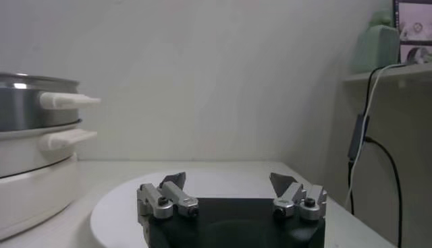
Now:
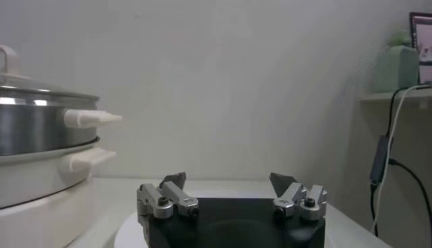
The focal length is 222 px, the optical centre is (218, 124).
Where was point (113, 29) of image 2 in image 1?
[96, 16]
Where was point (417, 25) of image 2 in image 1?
[400, 4]
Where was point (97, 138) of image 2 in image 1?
[79, 120]
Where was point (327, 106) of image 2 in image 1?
[310, 88]
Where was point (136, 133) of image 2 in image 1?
[123, 117]
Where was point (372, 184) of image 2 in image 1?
[350, 161]
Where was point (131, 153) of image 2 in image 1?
[120, 137]
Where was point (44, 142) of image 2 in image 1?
[22, 122]
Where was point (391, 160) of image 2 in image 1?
[366, 137]
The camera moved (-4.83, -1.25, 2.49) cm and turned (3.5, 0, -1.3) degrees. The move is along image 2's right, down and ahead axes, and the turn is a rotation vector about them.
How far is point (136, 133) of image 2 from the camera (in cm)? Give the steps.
Same point in image 1: (123, 117)
Lens distortion: small
Without the rotation = (123, 117) rotated by (-3.5, 0, 1.3) degrees = (123, 128)
Disparity in x = 123 - 136 = -13 px
Pixels from centre = 123 - 218 = -95 px
Depth = (focal length * move right - pixels from centre * move ahead) / disparity = (222 * (-4.83) - (-95) * 2.49) / (-13) = (-1072.26 - (-236.55)) / (-13) = -835.71 / (-13) = 64.3 cm
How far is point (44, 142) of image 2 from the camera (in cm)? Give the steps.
Same point in image 1: (22, 122)
Lens distortion: small
Without the rotation = (22, 122) rotated by (-3.5, 0, 1.3) degrees = (22, 131)
Disparity in x = 22 - 44 = -22 px
Pixels from centre = 22 - 218 = -196 px
Depth = (focal length * move right - pixels from centre * move ahead) / disparity = (222 * (-4.83) - (-196) * 2.49) / (-22) = (-1072.26 - (-488.04)) / (-22) = -584.22 / (-22) = 26.6 cm
